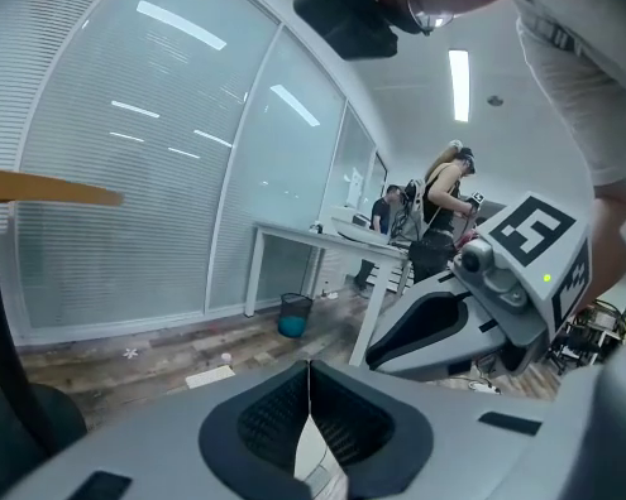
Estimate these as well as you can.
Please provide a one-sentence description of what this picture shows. A wide-angle view from a gripper shows an indoor workspace with frosted glass partitions, a white table, a wood-patterned floor, and people standing in the background.
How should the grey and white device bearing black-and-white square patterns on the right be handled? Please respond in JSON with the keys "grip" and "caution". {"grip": "Hold it firmly by its solid body, away from the jaws.", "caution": "Avoid covering, scratching, or soiling the printed square patterns."}
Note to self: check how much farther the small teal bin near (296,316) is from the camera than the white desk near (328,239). 0.28 m.
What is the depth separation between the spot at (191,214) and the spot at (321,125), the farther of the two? 0.71 m.
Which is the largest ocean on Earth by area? The Pacific Ocean.
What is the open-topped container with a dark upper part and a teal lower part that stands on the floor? A waste bin.
